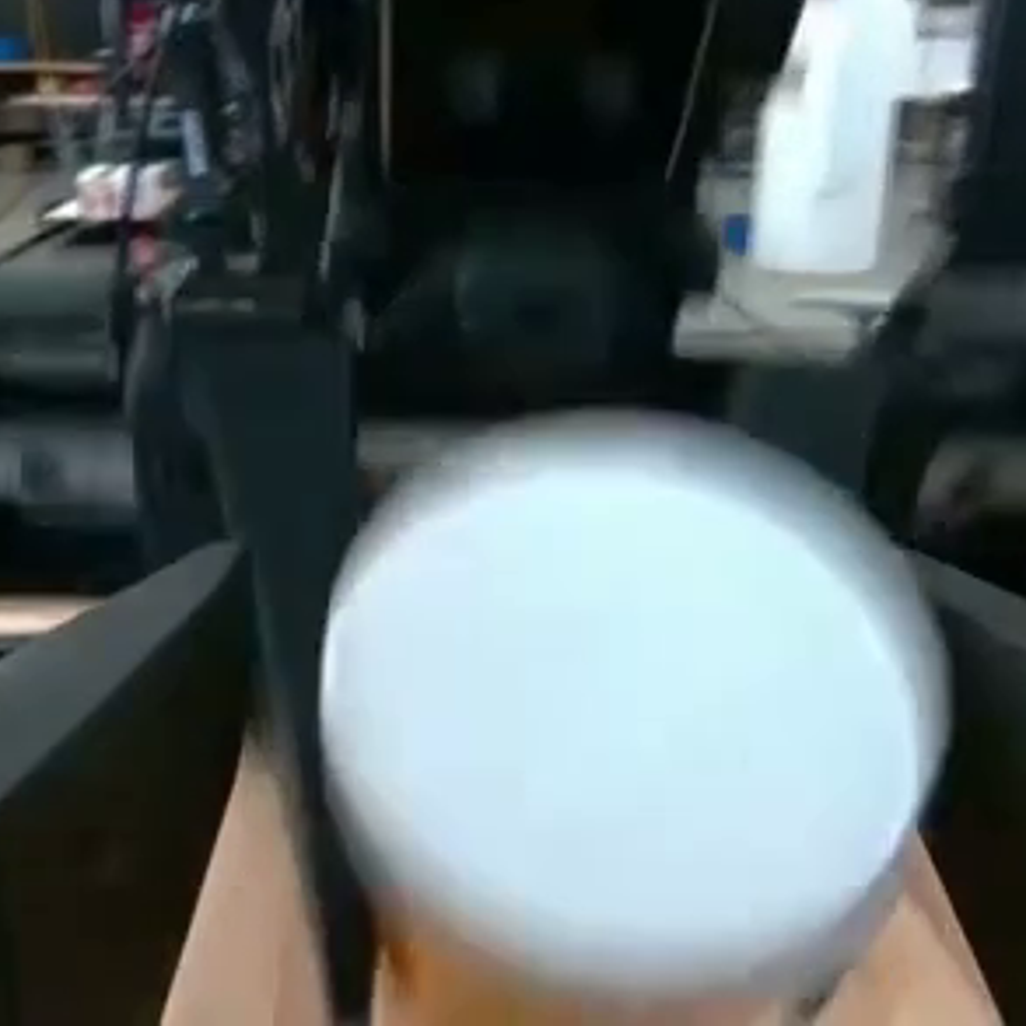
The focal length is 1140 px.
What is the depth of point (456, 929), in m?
0.074
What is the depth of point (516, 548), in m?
0.088
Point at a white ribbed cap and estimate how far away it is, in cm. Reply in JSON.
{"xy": [635, 674], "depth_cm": 8.3}
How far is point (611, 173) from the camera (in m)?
0.186
